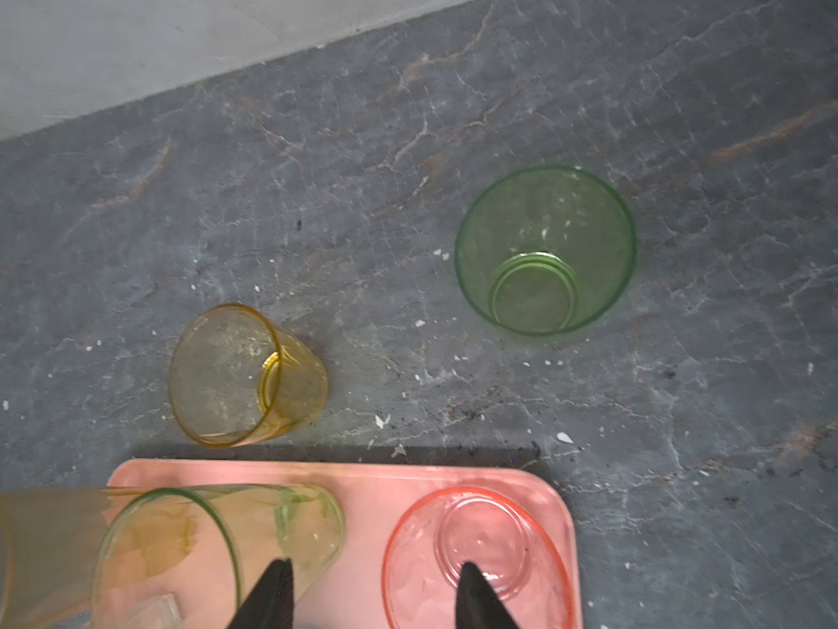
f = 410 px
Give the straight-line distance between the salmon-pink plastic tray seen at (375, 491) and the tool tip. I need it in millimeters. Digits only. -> 206
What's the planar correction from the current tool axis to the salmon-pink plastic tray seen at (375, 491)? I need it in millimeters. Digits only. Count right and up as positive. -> (5, -132)
